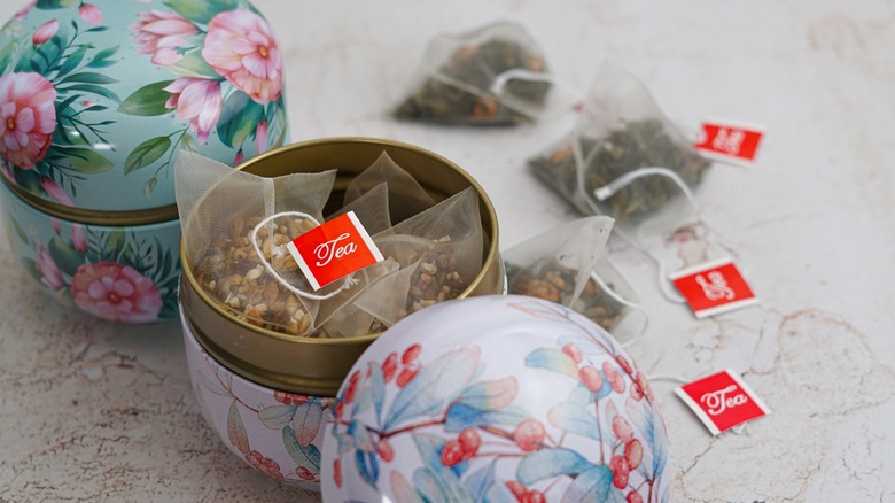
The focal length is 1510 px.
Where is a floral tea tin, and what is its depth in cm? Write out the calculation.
Position in the image: (304, 355)
Endpoints: (228, 445), (414, 148)
Apparent size = sqrt((414 - 228)^2 + (445 - 148)^2) = 350 px
Actual size ≈ 8.3 cm
Depth = focal length * actual size / apparent size = 1510 * 8.3 / 350 = 35.8 cm
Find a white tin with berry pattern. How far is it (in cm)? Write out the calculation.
Position in the image: (258, 418)
Endpoints: (180, 315), (318, 469)
Apparent size = sqrt((318 - 180)^2 + (469 - 315)^2) = 207 px
Actual size ≈ 4.9 cm
Depth = focal length * actual size / apparent size = 1510 * 4.9 / 207 = 35.7 cm
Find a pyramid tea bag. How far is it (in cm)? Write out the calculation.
Position in the image: (621, 155)
Endpoints: (570, 134), (694, 185)
Apparent size = sqrt((694 - 570)^2 + (185 - 134)^2) = 134 px
Actual size ≈ 4.2 cm
Depth = focal length * actual size / apparent size = 1510 * 4.2 / 134 = 47.3 cm
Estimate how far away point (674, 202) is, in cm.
46.7
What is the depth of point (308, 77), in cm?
52.8
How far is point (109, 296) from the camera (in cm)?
40.5
